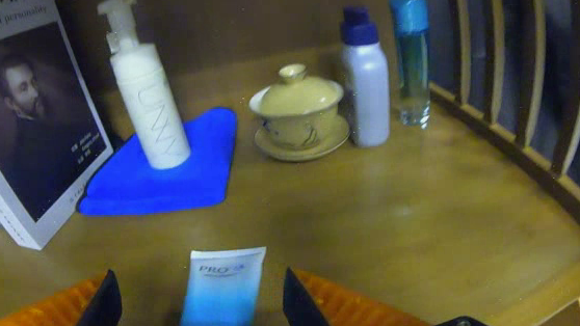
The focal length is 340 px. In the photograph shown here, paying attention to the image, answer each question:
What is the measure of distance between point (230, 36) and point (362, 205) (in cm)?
25.4

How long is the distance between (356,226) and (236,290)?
0.097 metres

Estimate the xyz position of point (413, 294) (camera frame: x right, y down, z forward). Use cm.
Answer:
(7.8, 8.9, 18.1)

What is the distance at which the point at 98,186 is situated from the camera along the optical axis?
10.95 inches

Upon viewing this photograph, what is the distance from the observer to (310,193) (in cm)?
28.0

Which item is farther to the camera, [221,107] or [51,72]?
[221,107]

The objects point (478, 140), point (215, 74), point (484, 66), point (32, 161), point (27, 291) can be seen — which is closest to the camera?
point (27, 291)

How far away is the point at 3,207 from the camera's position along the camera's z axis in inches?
7.88

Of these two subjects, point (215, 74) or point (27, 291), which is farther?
point (215, 74)

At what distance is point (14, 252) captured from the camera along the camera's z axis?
0.226 metres

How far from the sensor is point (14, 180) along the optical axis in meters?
0.208

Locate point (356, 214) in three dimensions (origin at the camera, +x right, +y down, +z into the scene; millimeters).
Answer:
(51, 44, 251)

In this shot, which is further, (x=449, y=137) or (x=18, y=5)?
(x=449, y=137)

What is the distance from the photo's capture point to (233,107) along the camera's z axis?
408 mm

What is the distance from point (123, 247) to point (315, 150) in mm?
186

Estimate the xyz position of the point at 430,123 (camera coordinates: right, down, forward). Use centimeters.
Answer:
(15.7, -4.5, 35.0)

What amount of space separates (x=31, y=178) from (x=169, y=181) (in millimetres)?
124

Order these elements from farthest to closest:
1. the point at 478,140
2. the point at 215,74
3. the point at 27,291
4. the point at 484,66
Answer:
1. the point at 215,74
2. the point at 478,140
3. the point at 484,66
4. the point at 27,291

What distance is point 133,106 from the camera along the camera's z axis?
27.6cm

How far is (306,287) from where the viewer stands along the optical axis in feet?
0.454

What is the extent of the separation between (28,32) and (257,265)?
30.1cm

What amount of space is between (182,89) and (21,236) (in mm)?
263

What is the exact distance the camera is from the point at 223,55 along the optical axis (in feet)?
1.216
